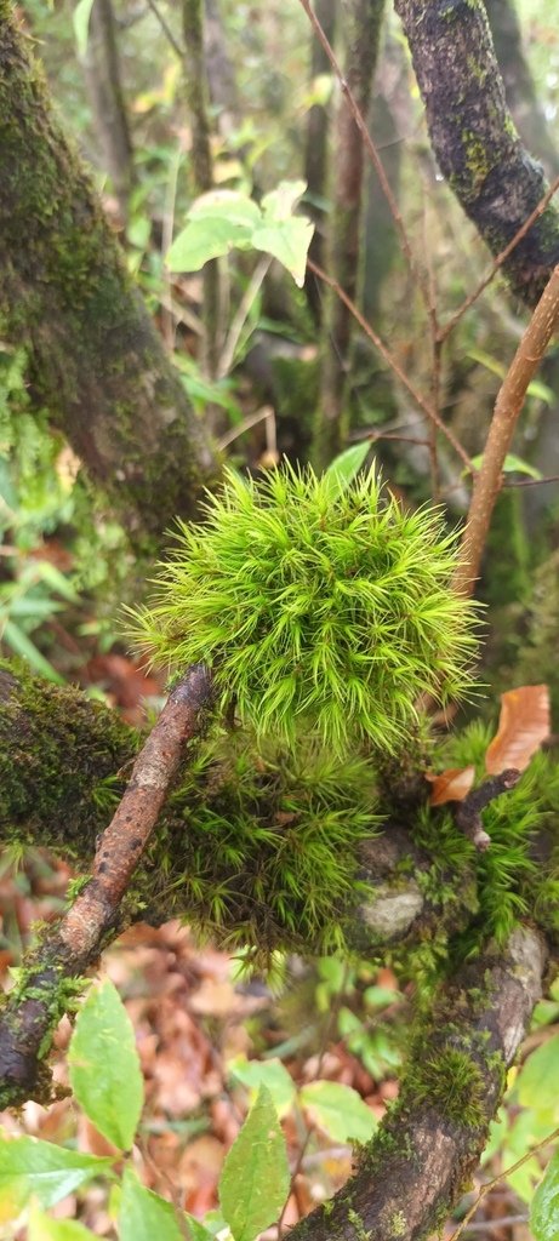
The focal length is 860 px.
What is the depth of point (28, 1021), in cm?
20.8
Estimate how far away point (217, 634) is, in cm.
25.2
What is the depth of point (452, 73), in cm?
29.7
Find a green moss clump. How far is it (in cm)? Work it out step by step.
Position in the image: (314, 608)
Edge pixels: (163, 566), (471, 653)
Size in the image = sqrt((471 - 163)^2 + (653 - 566)^2) = 320 px
True size ≈ 9.5 cm
Distance from the camera = focal length * true size / size in the image = 860 * 9.5 / 320 = 25.5 cm
